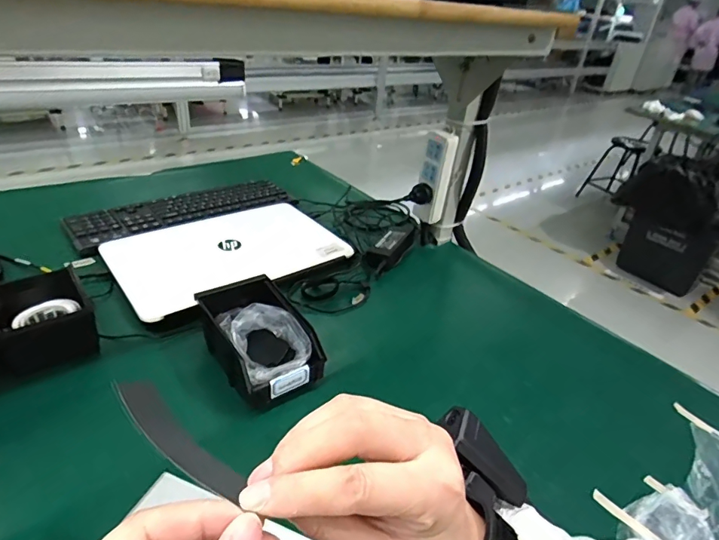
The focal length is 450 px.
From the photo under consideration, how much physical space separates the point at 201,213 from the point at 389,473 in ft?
2.628

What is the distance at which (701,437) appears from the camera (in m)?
0.571

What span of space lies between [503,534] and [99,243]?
773mm

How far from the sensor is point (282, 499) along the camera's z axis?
0.587 feet

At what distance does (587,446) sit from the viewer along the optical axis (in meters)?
0.552

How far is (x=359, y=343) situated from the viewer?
2.241 feet

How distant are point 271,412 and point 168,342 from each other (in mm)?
190

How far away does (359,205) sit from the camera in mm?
998

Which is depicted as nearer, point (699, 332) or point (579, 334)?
point (579, 334)

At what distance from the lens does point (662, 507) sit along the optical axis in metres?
0.474

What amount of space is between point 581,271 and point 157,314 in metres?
2.382

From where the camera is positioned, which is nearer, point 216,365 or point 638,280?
point 216,365

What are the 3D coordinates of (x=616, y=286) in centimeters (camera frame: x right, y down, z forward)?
(139.2, 9.2, 244.7)

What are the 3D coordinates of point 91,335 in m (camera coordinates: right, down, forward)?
(-0.348, 0.085, 0.587)

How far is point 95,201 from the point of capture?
100.2cm

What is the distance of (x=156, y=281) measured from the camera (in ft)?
2.316

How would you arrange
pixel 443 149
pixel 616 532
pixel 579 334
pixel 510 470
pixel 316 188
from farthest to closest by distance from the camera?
pixel 316 188
pixel 443 149
pixel 579 334
pixel 616 532
pixel 510 470

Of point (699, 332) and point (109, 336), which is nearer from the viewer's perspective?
point (109, 336)

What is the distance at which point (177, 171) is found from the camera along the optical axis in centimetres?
111.7

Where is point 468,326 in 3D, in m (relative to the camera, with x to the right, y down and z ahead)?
(0.169, 0.088, 0.702)

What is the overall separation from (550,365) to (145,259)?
650 mm

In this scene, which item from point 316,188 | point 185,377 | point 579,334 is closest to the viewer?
point 185,377

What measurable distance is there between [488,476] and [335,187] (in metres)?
0.898
